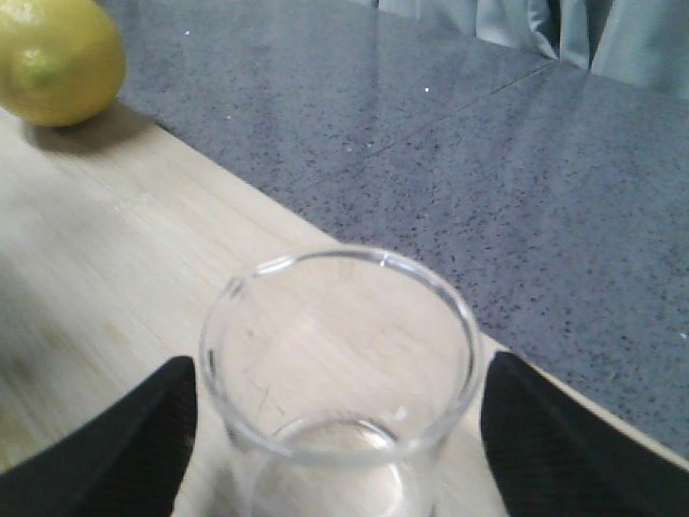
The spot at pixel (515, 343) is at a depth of 7.6 inches.
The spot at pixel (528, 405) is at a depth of 3.7 inches.
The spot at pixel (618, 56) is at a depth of 16.1 inches.
